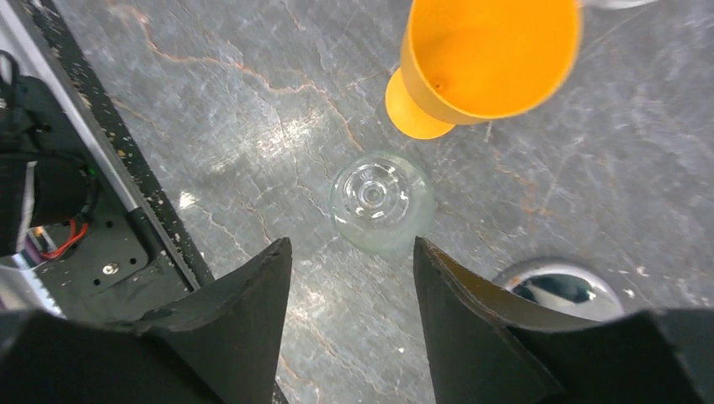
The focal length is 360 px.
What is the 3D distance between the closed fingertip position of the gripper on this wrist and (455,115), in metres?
0.090

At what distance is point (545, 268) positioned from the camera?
1.105 feet

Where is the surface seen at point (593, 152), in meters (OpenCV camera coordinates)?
(0.227, -0.048, 0.344)

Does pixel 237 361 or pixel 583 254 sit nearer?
pixel 237 361

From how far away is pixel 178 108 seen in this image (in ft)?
1.098

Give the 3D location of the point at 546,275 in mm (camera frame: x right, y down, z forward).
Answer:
(177, 67, 335)

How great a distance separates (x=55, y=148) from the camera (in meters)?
0.327

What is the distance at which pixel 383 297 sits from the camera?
0.353 meters

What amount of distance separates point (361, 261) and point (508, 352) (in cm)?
29.4

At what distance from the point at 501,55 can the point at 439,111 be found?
0.215 feet

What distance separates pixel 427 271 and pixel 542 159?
278mm

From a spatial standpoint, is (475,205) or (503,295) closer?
(503,295)

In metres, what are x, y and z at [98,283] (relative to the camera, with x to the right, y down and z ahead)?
(-0.244, 0.076, 0.342)

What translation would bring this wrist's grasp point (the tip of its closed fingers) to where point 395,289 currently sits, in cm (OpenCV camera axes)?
(4.0, 6.6, 20.3)

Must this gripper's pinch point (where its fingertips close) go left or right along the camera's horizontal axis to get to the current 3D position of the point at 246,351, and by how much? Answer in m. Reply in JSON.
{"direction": "left", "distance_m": 0.025}

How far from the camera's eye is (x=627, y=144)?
0.344 meters

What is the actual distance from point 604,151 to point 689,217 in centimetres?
10.8

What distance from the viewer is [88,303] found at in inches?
13.49

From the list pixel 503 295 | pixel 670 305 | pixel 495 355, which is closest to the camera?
pixel 495 355

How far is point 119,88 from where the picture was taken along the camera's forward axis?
33.3cm

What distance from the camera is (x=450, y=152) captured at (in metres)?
0.342

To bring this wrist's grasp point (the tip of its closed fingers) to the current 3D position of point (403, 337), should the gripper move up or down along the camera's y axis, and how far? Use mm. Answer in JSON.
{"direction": "down", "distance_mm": 114}

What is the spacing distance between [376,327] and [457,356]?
281mm

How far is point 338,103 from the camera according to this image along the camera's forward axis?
13.26 inches

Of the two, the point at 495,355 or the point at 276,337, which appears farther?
the point at 276,337

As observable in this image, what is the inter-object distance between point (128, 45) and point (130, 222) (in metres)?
0.162

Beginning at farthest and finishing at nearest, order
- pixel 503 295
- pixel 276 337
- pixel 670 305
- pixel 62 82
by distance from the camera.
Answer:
pixel 670 305
pixel 62 82
pixel 276 337
pixel 503 295
